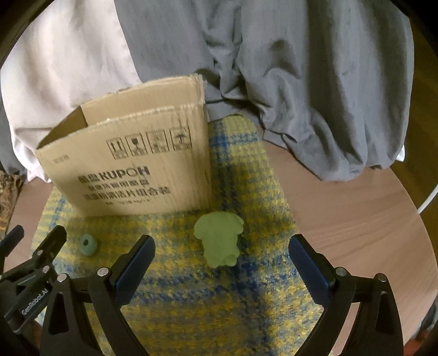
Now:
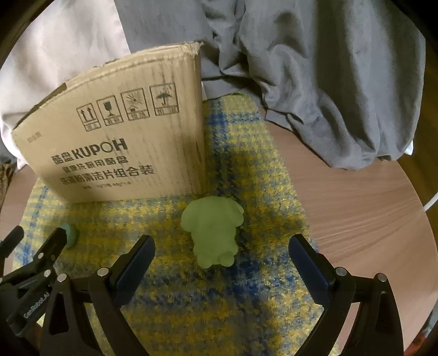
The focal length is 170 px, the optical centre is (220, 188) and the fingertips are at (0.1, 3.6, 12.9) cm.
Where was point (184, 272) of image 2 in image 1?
[196, 273]
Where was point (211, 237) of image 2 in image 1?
[218, 242]
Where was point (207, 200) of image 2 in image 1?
[215, 214]
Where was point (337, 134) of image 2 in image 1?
[327, 151]
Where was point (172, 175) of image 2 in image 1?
[185, 195]
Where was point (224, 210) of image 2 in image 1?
[228, 222]
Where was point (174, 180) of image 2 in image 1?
[186, 199]
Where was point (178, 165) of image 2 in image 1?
[190, 187]
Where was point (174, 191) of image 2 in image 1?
[186, 207]
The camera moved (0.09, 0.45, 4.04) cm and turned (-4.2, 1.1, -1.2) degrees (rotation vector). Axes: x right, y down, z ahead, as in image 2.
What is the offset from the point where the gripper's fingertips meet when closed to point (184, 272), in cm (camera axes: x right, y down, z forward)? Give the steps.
Same point in image 1: (196, 273)
Lens distortion: significant, but it mostly cancels in the depth
Corrected for the turn = (196, 273) rotated by (4.2, -1.1, 1.2) degrees = (192, 258)
Disparity in y = 258 - 272 = -14 px
Pixels from centre = 258 - 188 = 70 px
Depth = (focal length · move down - pixels from centre · move ahead) / disparity = (170 · 0.45 - 70 · 4.04) / (-14) = (76.5 - 282.8) / (-14) = -206.3 / (-14) = 14.7 cm
Right of the camera ≈ -3.5 cm
Down from the camera ≈ 8.2 cm
Offset = (right, down, depth) - fingertips = (-3.5, 8.2, 14.7) - (0.1, 3.6, 12.9) = (-3.6, 4.6, 1.8) cm
Between the fingers? no
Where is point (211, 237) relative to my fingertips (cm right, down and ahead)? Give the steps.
Same point in image 1: (218, 242)
Lens distortion: small
Corrected for the turn = (218, 242) rotated by (4.2, -1.1, 1.2) degrees = (214, 229)
Disparity in y = 229 - 237 = -8 px, too small to triangulate
Depth ≈ 12.9 cm
Right of the camera ≈ -0.7 cm
Down from the camera ≈ 3.9 cm
Offset = (right, down, depth) - fingertips = (-0.7, 3.9, 12.9) - (0.1, 3.6, 12.9) = (-0.8, 0.3, 0.0) cm
Between the fingers? yes
